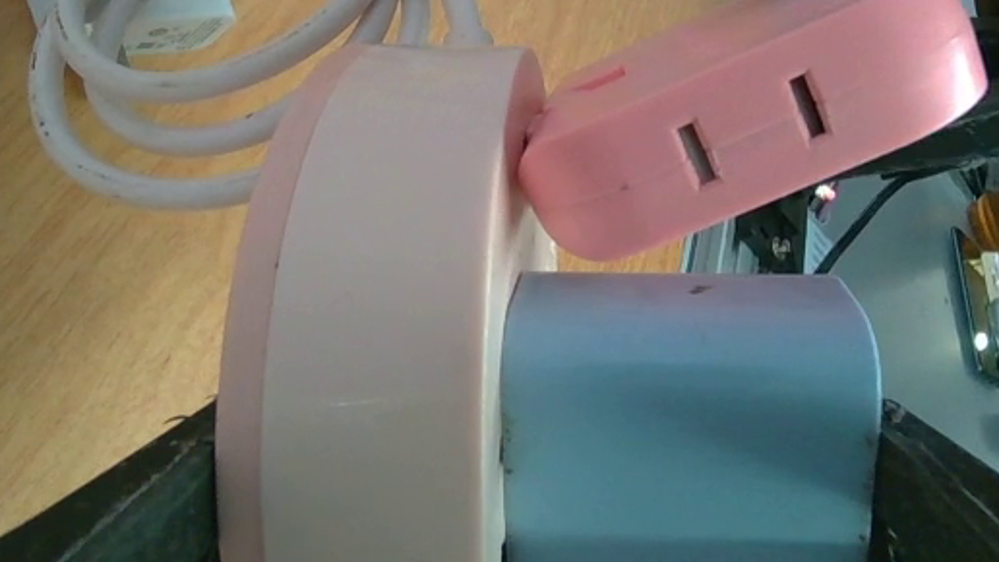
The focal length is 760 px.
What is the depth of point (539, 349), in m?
0.086
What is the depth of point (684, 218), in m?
0.086
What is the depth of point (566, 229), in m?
0.090
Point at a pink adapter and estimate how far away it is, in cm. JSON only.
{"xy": [841, 62], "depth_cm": 8.0}
